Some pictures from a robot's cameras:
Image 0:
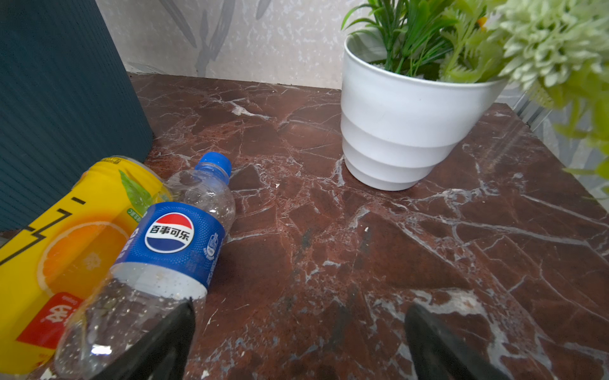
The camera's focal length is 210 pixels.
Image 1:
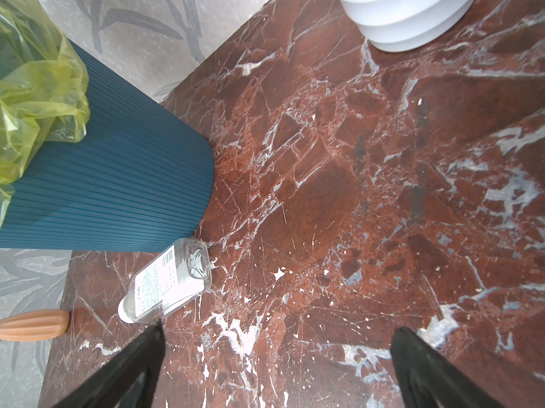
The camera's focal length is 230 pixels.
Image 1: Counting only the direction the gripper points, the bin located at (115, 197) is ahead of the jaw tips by 15.8 cm.
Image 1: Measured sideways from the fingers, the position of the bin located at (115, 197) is 16.4 cm left.
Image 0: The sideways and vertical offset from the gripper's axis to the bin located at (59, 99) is 18.3 cm left and 7.4 cm up.
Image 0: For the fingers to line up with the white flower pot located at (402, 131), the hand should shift 8.3 cm right.
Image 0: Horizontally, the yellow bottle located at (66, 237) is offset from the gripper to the left.
